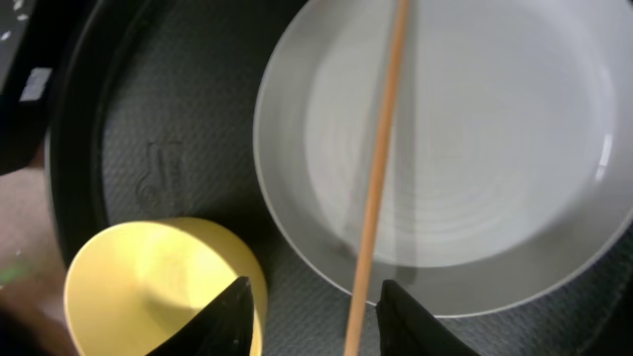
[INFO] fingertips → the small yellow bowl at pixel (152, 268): 0.17 meters
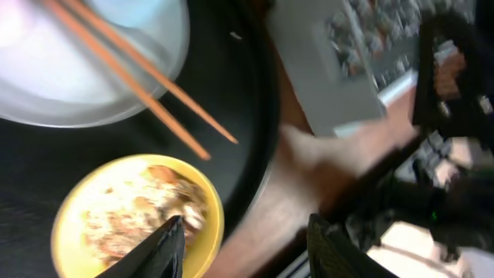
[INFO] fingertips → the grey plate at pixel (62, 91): 0.20 meters
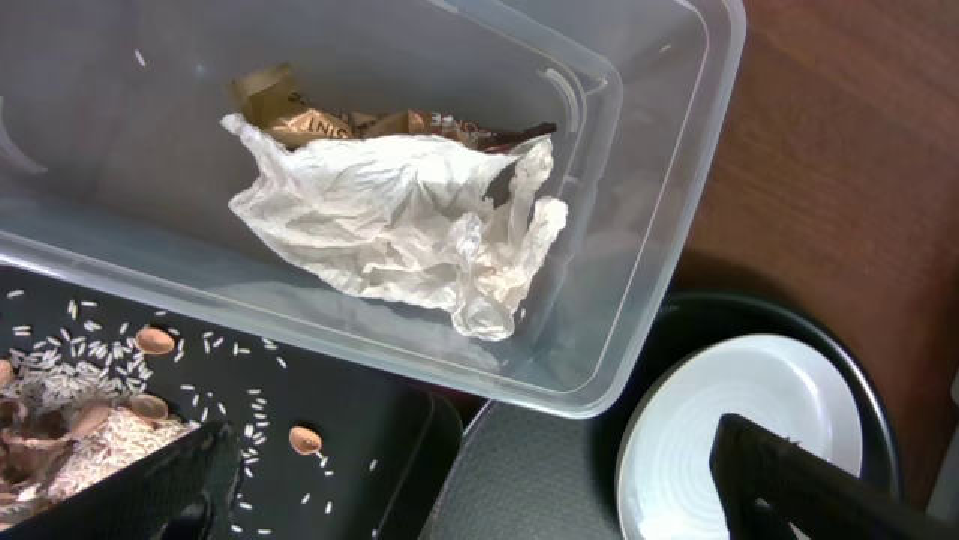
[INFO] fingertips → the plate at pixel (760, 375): 0.31 meters
